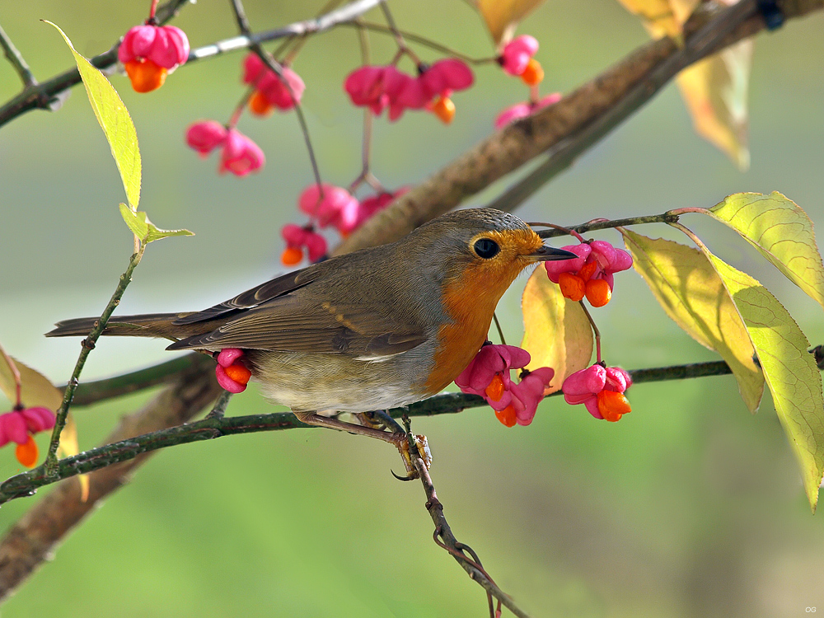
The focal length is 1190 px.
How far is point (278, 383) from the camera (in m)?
0.345
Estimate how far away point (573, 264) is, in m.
0.286
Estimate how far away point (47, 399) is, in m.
0.320
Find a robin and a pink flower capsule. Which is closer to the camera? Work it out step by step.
Robin: pixel (363, 320), depth ≈ 34.6 cm
Pink flower capsule: pixel (589, 271), depth ≈ 28.3 cm
Compare the depths: 28.3 < 34.6
Closer: pink flower capsule
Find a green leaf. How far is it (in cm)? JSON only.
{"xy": [112, 122], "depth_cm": 25.3}
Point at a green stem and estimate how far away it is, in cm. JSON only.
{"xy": [81, 362], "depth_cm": 26.8}
